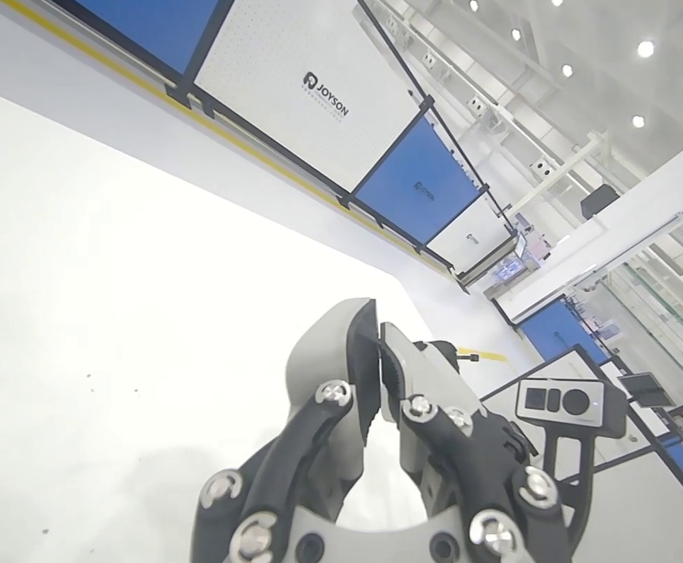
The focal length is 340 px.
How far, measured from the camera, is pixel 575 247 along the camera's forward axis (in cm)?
281.4

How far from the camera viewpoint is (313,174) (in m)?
2.374

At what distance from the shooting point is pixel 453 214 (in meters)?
2.810

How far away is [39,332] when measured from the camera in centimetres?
22.7

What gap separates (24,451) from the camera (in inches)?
7.04

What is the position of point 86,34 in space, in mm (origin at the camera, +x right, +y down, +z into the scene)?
(-1195, -1160, 1735)

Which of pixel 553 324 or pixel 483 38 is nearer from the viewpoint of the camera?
pixel 553 324

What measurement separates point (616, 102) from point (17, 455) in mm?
5082

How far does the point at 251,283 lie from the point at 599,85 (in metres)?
4.921

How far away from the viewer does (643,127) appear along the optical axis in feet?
10.942

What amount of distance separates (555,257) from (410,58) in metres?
3.882

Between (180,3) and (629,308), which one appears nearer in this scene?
(180,3)

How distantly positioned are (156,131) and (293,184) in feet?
2.599

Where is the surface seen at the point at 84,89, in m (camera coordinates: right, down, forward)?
(-1.040, -0.776, 1.492)

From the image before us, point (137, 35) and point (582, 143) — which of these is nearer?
point (137, 35)

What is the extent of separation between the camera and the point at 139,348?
26.5 cm

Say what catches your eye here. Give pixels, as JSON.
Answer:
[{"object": "tie", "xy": [466, 355]}]

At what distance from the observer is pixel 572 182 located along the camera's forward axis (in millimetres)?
4047
